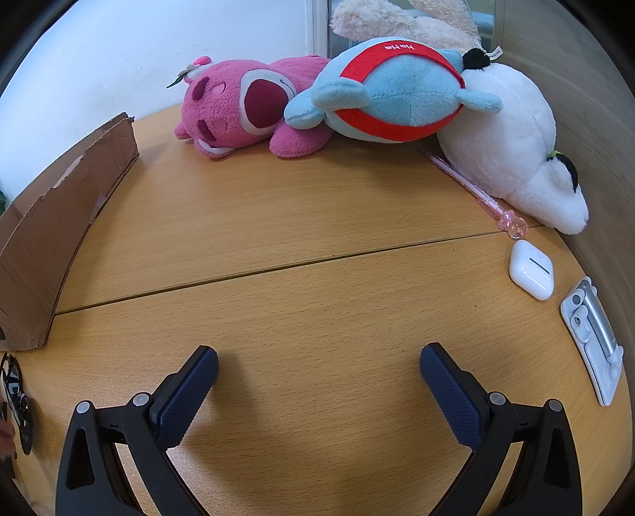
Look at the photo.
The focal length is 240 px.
- pixel (348,230) depth from viewpoint: 0.165 m.
- pixel (280,409) depth estimate: 0.099 m.
- measured depth of pixel (264,81): 0.190 m.
- pixel (357,409) distance from viewpoint: 0.098 m.
- Distance (pixel (344,273), pixel (443,441)): 0.108 m.
- pixel (110,294) distance to camera: 0.136 m.
- point-to-point distance pixel (348,230)–pixel (280,409): 0.120 m.
